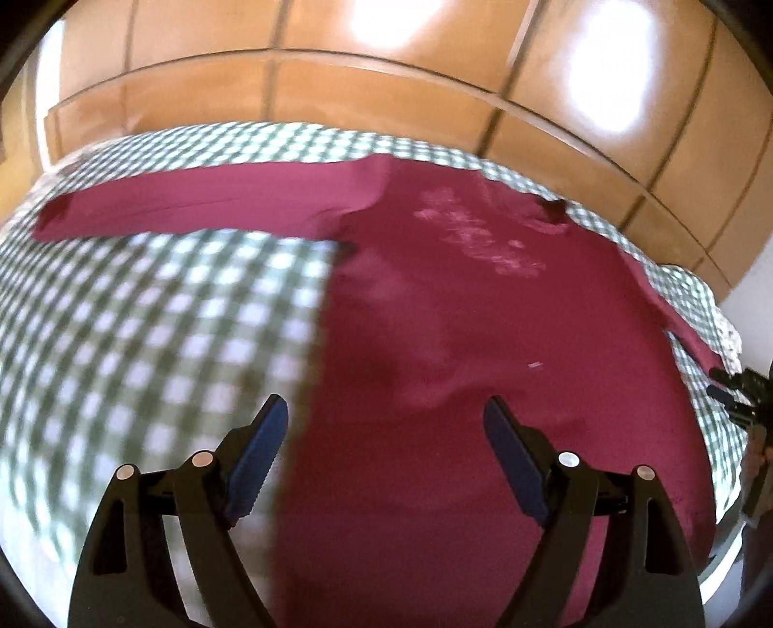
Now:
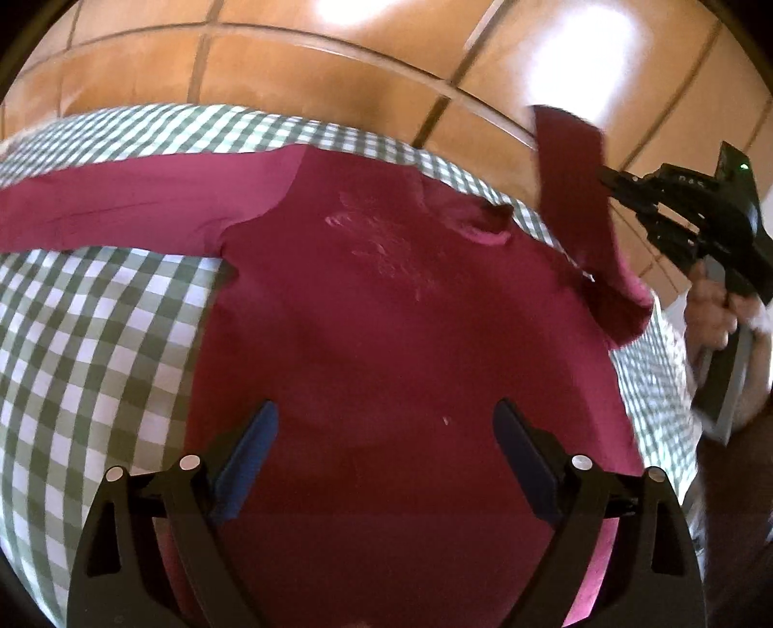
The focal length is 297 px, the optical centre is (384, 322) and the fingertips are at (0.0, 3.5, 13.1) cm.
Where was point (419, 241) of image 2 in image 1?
[495, 231]
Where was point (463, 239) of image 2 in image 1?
[530, 230]
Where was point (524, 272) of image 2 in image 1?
[584, 258]
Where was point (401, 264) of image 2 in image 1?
[485, 249]
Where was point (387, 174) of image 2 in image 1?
[458, 179]
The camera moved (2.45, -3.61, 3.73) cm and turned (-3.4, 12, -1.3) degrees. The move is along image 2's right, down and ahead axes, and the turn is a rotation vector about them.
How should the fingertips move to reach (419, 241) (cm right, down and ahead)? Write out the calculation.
Match in image 1: (495, 231)
Lens distortion: too large to triangulate
Depth by eye ~ 24.9 cm
Right of the camera ~ 3.1 cm
Down from the camera ~ -7.0 cm
From the fingertips = (right, down, depth) - fingertips = (3.1, -7.0, 24.9) - (0.0, 3.5, 13.1) = (3.1, -10.5, 11.8) cm
If I closed now, would that point be between the fingertips? no
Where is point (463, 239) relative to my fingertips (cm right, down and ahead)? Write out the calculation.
Match in image 1: (530, 230)
Lens distortion: too large to triangulate
Depth by eye ~ 28.4 cm
Right of the camera ~ 8.0 cm
Down from the camera ~ -8.4 cm
From the fingertips = (right, down, depth) - fingertips = (8.0, -8.4, 28.4) - (0.0, 3.5, 13.1) = (8.0, -11.9, 15.3) cm
If I closed now, would that point be between the fingertips? no
